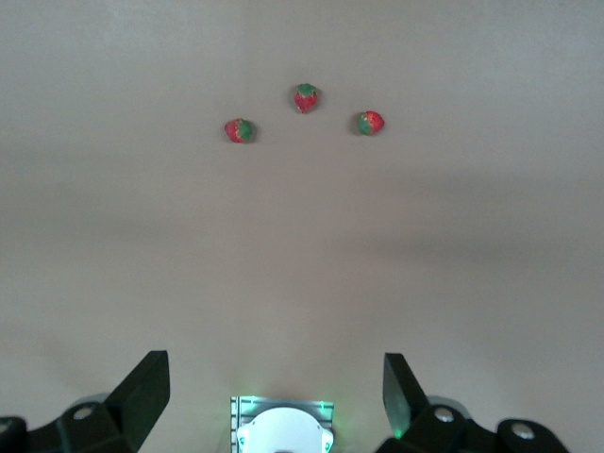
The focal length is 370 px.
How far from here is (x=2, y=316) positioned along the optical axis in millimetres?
627

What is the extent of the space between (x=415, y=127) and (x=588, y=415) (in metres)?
0.671

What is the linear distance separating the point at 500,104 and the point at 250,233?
399 mm

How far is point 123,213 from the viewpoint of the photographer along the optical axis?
0.555 meters

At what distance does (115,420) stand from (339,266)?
48.8 cm

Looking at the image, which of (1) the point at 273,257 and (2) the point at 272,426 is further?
(2) the point at 272,426

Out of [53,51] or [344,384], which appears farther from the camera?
[344,384]

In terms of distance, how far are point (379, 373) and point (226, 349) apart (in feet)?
0.931

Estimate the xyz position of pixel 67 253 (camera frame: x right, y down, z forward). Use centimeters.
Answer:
(-38.0, 4.1, 58.1)

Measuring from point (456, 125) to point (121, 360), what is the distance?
0.686 m

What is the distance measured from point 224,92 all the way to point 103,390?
1.964 ft

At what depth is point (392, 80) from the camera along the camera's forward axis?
482mm

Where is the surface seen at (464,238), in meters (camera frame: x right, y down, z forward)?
(0.249, 0.016, 0.566)

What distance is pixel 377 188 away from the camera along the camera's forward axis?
537 millimetres

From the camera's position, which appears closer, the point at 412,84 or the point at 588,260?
the point at 412,84

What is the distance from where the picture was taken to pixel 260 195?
1.782 ft

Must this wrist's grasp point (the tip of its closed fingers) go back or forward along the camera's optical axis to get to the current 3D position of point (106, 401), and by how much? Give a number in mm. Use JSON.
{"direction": "back", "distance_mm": 52}

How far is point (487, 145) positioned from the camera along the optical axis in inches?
20.18

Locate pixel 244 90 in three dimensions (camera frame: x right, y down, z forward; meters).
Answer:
(-0.080, -0.185, 0.488)

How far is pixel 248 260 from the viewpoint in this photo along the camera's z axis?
23.00 inches

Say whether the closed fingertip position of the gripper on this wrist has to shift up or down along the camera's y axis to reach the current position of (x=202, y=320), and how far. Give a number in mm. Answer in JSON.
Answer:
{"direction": "down", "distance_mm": 100}

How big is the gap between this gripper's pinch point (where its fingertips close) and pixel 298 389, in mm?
576

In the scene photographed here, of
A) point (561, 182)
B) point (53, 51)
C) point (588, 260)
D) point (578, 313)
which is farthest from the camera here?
point (578, 313)

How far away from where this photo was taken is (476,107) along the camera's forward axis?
49.3cm

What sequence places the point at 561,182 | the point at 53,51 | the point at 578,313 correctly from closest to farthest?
the point at 53,51 → the point at 561,182 → the point at 578,313

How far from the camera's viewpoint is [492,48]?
466 millimetres

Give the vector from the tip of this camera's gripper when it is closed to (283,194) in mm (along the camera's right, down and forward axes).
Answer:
(-20, -109, 378)
